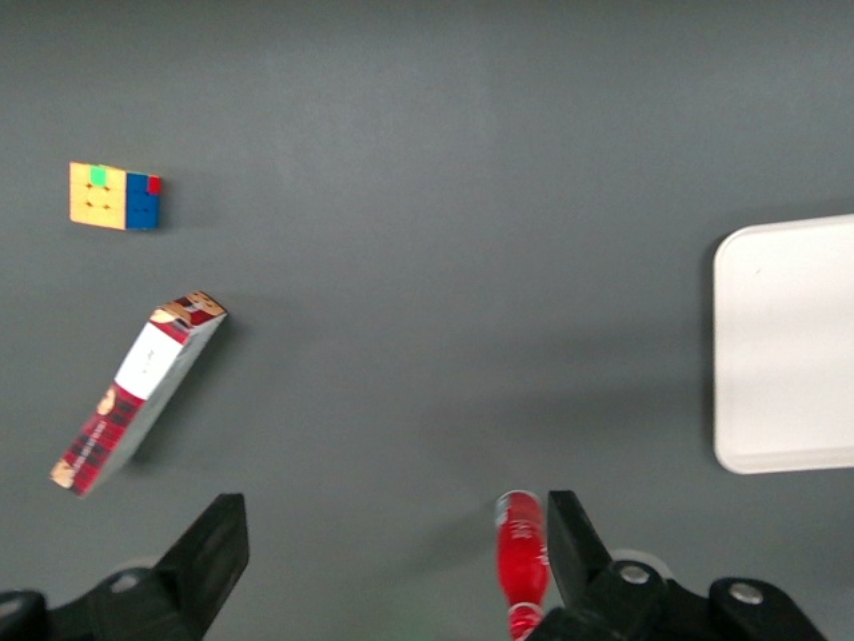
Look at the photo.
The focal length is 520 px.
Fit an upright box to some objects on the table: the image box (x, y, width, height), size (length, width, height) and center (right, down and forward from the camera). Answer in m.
red and white box: [51, 291, 176, 206], [0.244, 0.052, 0.087], [-0.302, 0.078, 0.559] m
rubik's cube: [69, 163, 91, 67], [0.062, 0.057, 0.059], [-0.314, -0.126, 0.533] m

